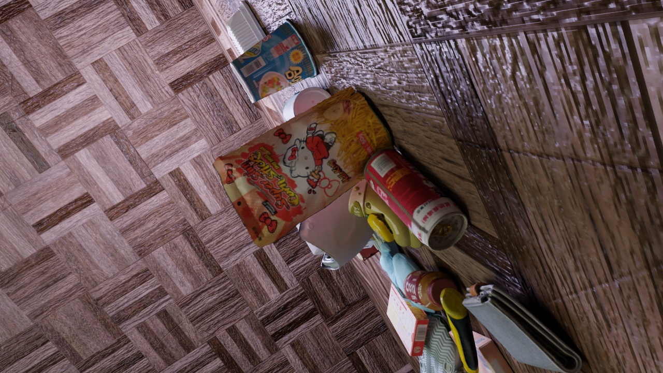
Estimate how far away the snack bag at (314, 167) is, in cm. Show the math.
Edges: (233, 206), (383, 123)
True size ≈ 21.3 cm
Size in the image = √((383 - 233)² + (206 - 123)²) = 171 px
Focal length ≈ 480 px
Distance from the camera = focal length × true size / size in the image = 480 × 21.3 / 171 = 59.8 cm
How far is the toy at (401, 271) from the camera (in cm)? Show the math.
Edges: (383, 242), (432, 312)
True size ≈ 16.5 cm
Size in the image = √((432 - 383)² + (312 - 242)²) = 85 px
Distance from the camera = focal length × true size / size in the image = 480 × 16.5 / 85 = 93.2 cm
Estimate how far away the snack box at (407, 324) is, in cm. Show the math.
Edges: (390, 286), (423, 346)
True size ≈ 13.6 cm
Size in the image = √((423 - 390)² + (346 - 286)²) = 68 px
Distance from the camera = focal length × true size / size in the image = 480 × 13.6 / 68 = 96.0 cm
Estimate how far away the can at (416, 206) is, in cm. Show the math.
Edges: (372, 156), (457, 242)
True size ≈ 13.5 cm
Size in the image = √((457 - 372)² + (242 - 156)²) = 121 px
Distance from the camera = focal length × true size / size in the image = 480 × 13.5 / 121 = 53.6 cm
